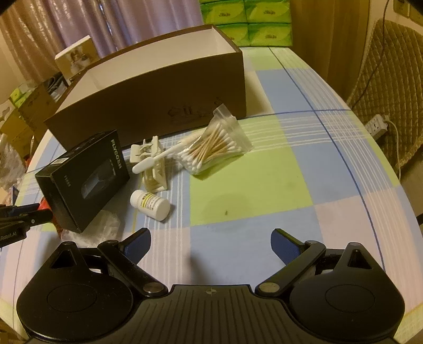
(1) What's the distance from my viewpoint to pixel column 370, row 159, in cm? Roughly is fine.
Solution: 23 cm from the camera.
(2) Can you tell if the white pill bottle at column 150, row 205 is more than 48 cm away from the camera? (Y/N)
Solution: N
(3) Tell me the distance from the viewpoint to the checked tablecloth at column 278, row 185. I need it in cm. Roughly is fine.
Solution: It's 24 cm away.
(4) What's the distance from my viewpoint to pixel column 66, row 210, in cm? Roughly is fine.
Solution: It's 17 cm away.
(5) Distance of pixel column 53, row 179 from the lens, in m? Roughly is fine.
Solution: Approximately 0.15 m.
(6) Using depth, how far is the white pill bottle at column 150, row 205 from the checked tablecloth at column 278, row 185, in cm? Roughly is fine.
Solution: It comes to 16 cm.
